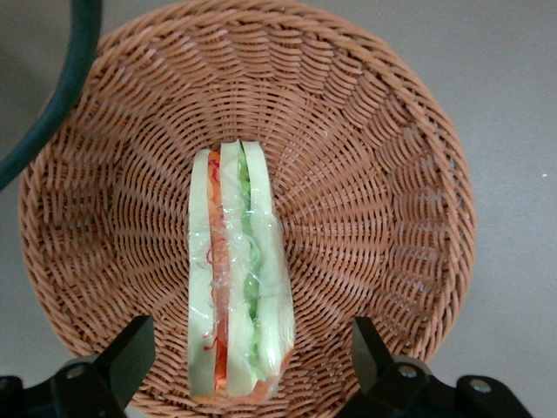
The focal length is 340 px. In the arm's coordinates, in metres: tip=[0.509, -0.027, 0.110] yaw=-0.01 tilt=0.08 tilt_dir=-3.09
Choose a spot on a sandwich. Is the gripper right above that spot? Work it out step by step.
Sandwich: at (237, 274)
Going straight down, the gripper lands at: (255, 321)
Error right in the picture ≈ -0.011 m
Error up in the picture ≈ 0.019 m
Picture right, in the arm's axes = (cos(yaw), sin(yaw)) = (cos(-0.01), sin(-0.01)) = (1.000, -0.010)
Picture up, in the arm's axes = (-sin(yaw), cos(yaw)) = (0.010, 1.000)
Move = error right · picture right + error up · picture up = -0.011 · (1.000, -0.010) + 0.019 · (0.010, 1.000) = (-0.011, 0.019) m
Target = tip + move = (0.509, -0.027) + (-0.011, 0.019) = (0.498, -0.008) m
Length of the move = √((-0.011)² + 0.019²) = 0.022 m
Lined up (within 0.02 m)? 0.022 ≥ 0.02, so no
